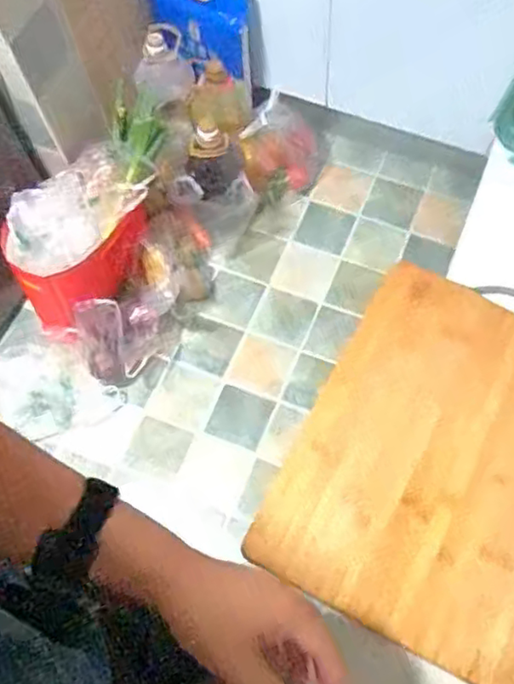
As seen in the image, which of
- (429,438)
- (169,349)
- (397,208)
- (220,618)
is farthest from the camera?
(397,208)

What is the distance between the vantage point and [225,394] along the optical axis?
1.541 metres

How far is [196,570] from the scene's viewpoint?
42.6 cm

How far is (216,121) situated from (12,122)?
0.500 m

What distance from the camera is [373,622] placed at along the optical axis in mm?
573

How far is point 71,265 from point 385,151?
97.9 centimetres

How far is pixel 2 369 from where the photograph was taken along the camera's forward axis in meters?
1.573

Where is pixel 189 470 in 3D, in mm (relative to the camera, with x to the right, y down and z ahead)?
(-165, 317, 1499)

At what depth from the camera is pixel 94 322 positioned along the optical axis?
4.732 ft

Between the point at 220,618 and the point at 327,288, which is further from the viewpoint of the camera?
the point at 327,288

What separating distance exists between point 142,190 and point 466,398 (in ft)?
3.426

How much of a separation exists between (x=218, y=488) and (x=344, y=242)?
759 mm

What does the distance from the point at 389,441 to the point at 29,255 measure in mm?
1010

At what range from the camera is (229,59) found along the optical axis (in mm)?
1568

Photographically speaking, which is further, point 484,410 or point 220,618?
point 484,410

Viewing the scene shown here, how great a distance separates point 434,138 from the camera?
177.5 centimetres

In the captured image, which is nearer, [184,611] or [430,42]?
[184,611]

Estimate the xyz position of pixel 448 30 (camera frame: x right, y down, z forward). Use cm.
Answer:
(46.8, -75.8, 152.9)

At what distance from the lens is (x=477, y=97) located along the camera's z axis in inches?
64.64

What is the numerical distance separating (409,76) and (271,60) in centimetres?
37.0

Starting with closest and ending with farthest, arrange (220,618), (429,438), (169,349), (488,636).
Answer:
1. (220,618)
2. (488,636)
3. (429,438)
4. (169,349)

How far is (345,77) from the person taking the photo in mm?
1711

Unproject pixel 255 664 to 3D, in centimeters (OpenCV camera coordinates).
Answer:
(-0.1, 22.8, 42.2)
